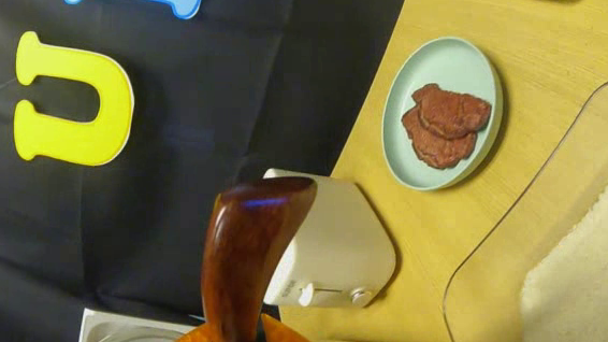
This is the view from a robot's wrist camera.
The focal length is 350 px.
The 3D distance between point (119, 247) and point (524, 197) comes to 969 mm.
From the lens, point (247, 88) is about 692 mm away.
Of point (162, 30) and point (119, 247), the more remote from the camera is point (119, 247).
